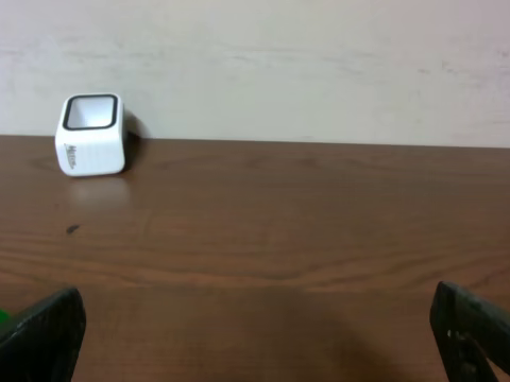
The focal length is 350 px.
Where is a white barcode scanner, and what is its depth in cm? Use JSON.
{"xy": [90, 128], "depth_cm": 47.6}
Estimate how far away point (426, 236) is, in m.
0.388
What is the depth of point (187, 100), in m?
0.580
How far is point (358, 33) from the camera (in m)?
0.522
